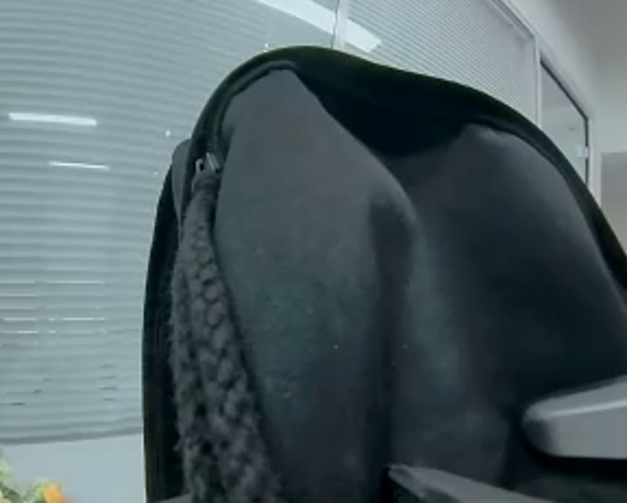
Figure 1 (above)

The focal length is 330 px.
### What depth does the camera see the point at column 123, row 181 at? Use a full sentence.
Seen from the camera, the point at column 123, row 181 lies at a depth of 57.5 centimetres.

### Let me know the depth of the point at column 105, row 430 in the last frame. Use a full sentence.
The distance from the camera to the point at column 105, row 430 in the last frame comes out to 53.0 centimetres.

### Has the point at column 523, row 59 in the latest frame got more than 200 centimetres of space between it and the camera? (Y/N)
N

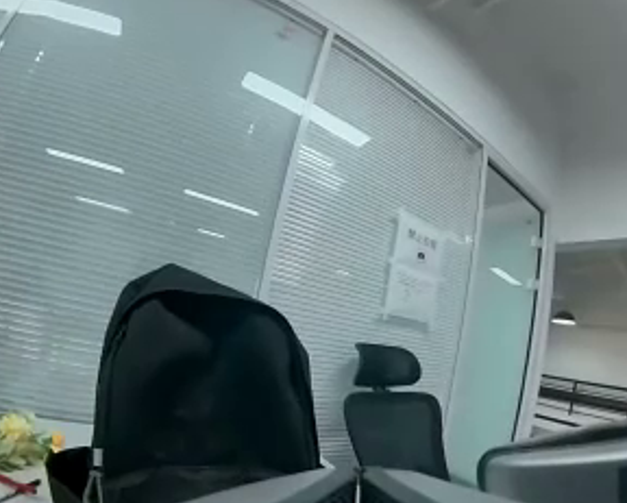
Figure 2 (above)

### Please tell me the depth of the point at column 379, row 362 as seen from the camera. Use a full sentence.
The camera is separated from the point at column 379, row 362 by 113.1 centimetres.

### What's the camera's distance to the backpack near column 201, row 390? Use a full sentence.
In camera coordinates, the backpack near column 201, row 390 has a depth of 34.1 centimetres.

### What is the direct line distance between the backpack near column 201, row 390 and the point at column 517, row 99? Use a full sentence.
As the crow flies, the backpack near column 201, row 390 to the point at column 517, row 99 is 269.3 centimetres.

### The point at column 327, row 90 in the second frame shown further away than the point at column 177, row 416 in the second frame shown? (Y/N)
Y

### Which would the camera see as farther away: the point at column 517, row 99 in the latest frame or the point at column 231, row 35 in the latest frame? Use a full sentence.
Of the point at column 517, row 99 in the latest frame and the point at column 231, row 35 in the latest frame, the one farther from the camera is the point at column 517, row 99 in the latest frame.

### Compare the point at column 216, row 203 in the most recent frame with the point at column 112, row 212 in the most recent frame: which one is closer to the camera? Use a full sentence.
Between the point at column 216, row 203 in the most recent frame and the point at column 112, row 212 in the most recent frame, the one more in the foreground is the point at column 112, row 212 in the most recent frame.

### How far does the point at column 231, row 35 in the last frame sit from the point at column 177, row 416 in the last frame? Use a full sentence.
The vector from the point at column 177, row 416 in the last frame to the point at column 231, row 35 in the last frame has a length of 126.9 centimetres.

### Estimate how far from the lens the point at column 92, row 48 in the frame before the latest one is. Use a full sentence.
The estimated depth of the point at column 92, row 48 in the frame before the latest one from the camera is 53.6 centimetres.

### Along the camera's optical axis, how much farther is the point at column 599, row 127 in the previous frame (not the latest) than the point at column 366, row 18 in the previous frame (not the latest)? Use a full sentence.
The distance from the camera to the point at column 599, row 127 in the previous frame (not the latest) exceeds that to the point at column 366, row 18 in the previous frame (not the latest) by 98.6 centimetres.

